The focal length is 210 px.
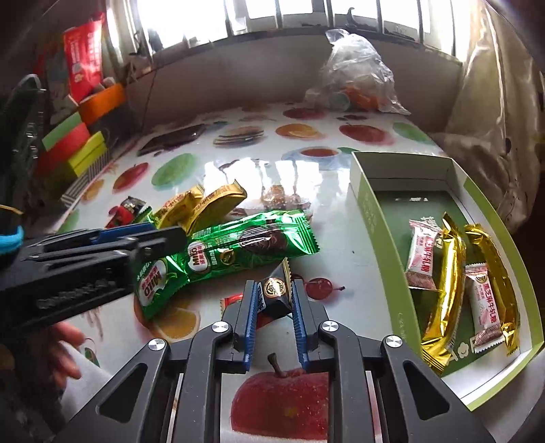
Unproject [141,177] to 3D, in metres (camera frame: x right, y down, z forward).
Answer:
(-0.229, -0.095, 0.309)

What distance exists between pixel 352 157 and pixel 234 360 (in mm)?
202

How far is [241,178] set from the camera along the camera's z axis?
25.4cm

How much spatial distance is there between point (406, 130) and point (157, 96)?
68.5 cm

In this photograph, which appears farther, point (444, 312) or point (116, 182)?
point (116, 182)

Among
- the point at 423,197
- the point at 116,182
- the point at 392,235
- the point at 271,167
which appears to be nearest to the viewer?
the point at 392,235

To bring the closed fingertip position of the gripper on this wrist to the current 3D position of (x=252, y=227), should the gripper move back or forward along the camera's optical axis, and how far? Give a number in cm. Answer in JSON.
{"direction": "forward", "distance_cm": 4.1}

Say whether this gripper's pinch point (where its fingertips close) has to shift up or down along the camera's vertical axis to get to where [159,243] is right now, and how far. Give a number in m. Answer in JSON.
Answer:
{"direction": "up", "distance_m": 0.029}

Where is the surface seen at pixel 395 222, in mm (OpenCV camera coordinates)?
(116, -9, 173)

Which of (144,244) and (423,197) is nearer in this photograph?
(144,244)

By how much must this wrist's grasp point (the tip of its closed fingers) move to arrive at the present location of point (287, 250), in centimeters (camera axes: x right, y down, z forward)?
(1.1, -2.2, 2.7)

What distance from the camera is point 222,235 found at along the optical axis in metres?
0.17

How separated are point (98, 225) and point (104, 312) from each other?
164mm

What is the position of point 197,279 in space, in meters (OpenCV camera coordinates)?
(-0.059, 0.038, 0.157)

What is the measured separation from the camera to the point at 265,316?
11.6 cm

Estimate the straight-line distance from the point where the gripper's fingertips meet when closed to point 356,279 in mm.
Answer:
65

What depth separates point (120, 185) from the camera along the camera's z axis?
31.1 centimetres

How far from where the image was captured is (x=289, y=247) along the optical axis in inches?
6.16

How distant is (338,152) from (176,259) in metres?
0.24

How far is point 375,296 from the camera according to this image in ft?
0.44

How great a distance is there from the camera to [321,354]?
0.06 metres

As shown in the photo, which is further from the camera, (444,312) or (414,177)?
(414,177)

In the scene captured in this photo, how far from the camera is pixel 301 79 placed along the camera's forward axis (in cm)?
45.2

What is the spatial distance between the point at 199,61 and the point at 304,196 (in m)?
0.56

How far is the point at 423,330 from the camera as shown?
0.11m

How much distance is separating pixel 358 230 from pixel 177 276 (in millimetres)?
158

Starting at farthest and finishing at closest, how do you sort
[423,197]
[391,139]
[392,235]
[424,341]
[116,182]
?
1. [116,182]
2. [391,139]
3. [423,197]
4. [392,235]
5. [424,341]
